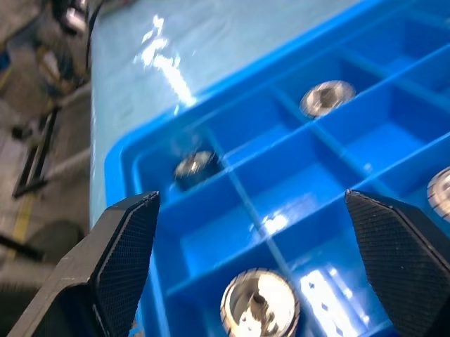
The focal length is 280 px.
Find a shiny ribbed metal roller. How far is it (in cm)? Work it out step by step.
Pixel: (260, 305)
Edges: (221, 302), (298, 302)
Size in the image = 298 − 221 = 77 px
True size ≈ 3.6 cm
Distance from the camera = focal length × true size / size in the image = 280 × 3.6 / 77 = 13.1 cm
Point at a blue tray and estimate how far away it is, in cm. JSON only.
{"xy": [271, 212], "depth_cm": 17.2}
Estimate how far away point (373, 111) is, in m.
0.169
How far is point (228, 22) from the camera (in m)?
0.382
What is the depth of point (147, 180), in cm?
18.5
